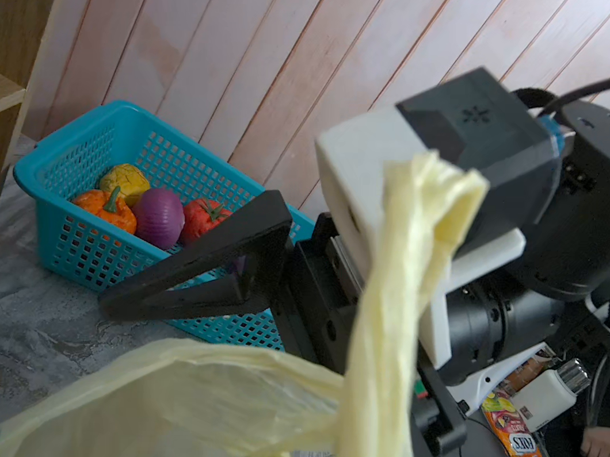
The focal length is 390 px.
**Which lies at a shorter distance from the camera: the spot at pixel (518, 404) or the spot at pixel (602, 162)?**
spot at pixel (602, 162)

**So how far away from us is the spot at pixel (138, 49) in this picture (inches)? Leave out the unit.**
23.2

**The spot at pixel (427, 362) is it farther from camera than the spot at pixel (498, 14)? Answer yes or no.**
no

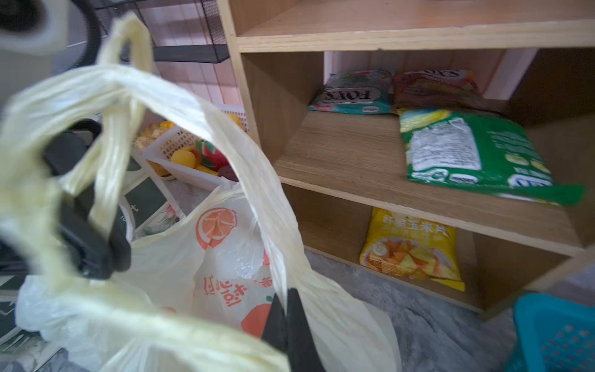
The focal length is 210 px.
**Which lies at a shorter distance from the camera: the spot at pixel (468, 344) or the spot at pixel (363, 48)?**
spot at pixel (363, 48)

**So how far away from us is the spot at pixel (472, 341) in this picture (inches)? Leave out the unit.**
10.7

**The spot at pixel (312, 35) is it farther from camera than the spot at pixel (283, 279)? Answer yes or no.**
yes

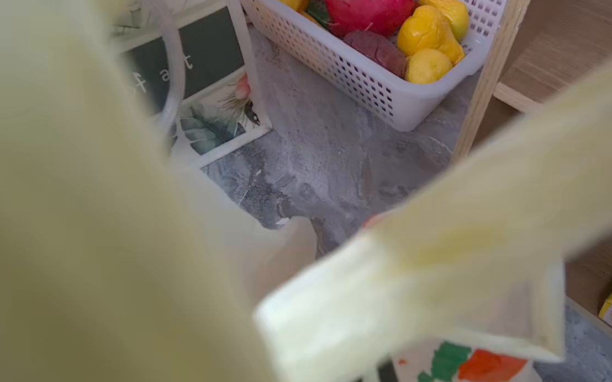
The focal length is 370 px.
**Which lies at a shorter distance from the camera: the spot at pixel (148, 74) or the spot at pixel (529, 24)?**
spot at pixel (529, 24)

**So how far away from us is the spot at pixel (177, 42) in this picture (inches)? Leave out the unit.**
11.3

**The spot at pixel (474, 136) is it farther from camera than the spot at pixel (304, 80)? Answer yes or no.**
no

